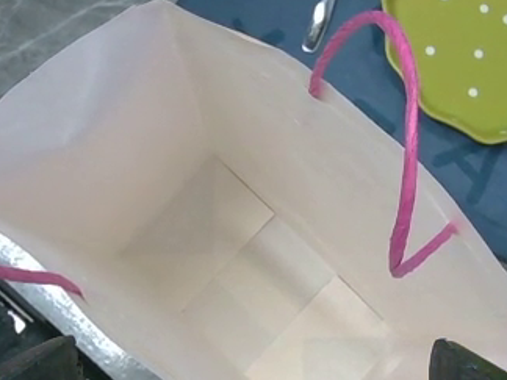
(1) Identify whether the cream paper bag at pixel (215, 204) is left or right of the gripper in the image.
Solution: left
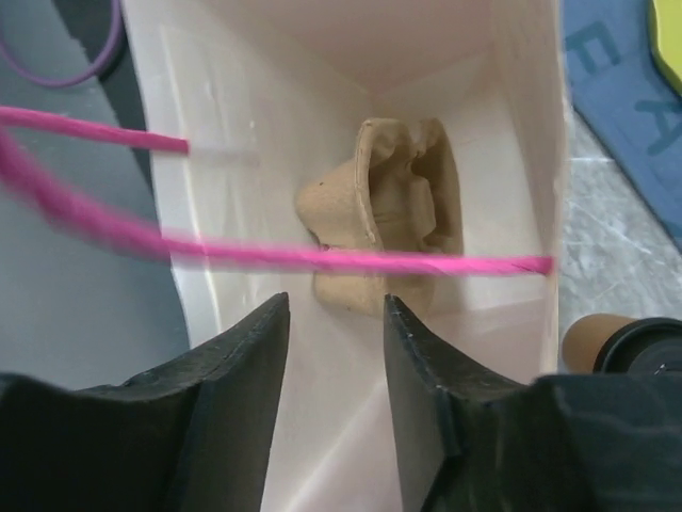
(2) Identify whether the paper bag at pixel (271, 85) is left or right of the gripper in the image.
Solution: left
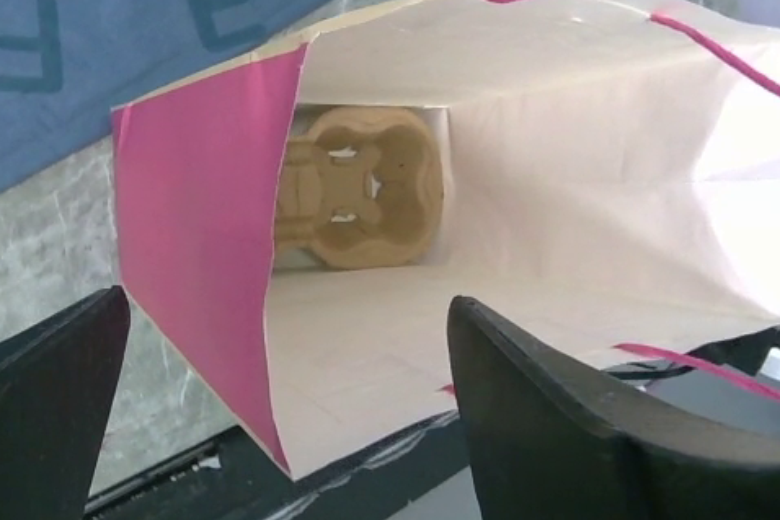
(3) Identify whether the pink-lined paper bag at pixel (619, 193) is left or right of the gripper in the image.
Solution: right
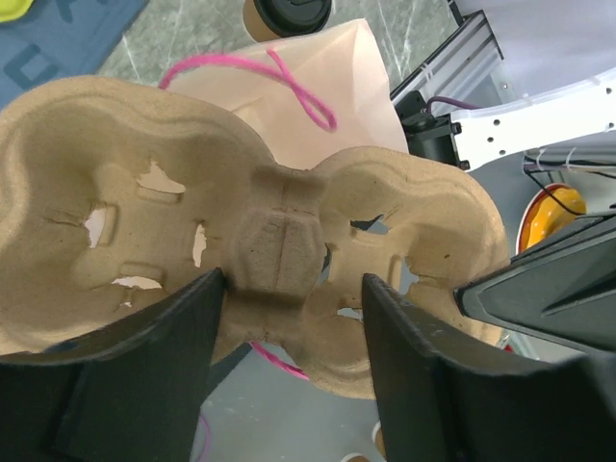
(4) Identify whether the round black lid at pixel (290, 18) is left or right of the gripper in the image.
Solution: left
